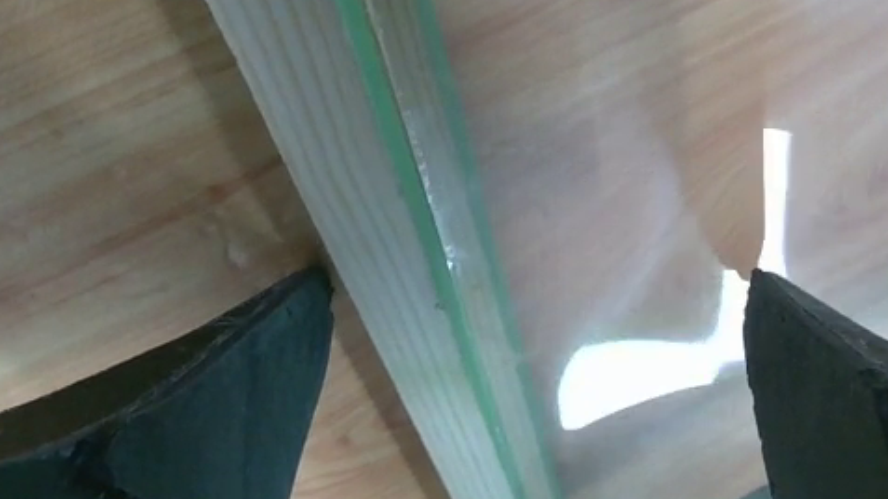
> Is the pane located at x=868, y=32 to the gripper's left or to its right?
right
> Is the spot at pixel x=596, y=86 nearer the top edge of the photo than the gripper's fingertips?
yes
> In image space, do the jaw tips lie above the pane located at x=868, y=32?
no
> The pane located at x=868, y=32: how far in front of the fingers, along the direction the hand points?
approx. 5.6cm
